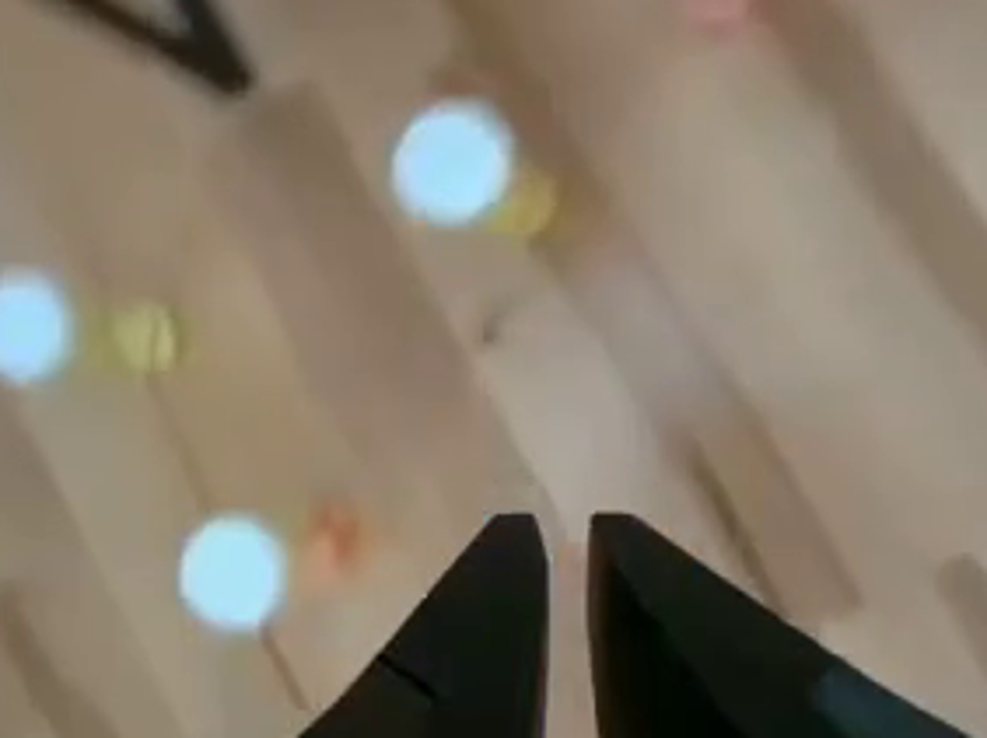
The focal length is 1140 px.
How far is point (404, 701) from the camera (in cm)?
6.8
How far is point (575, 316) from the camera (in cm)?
30.7
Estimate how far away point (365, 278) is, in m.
0.324
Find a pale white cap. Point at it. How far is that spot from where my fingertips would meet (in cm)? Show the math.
Where the fingertips would meet: pixel (587, 574), depth ≈ 10.9 cm
Pale white cap: pixel (239, 557), depth ≈ 27.1 cm
Ahead = object depth - fingertip depth = 27.1 - 10.9 = 16.2 cm
Right of the fingertips ≈ -6.7 cm
Down from the fingertips ≈ 2.4 cm
Straight-line distance = sqrt(ahead^2 + right^2 + down^2) = sqrt(16.2^2 + (-6.7)^2 + 2.4^2) = 17.7 cm
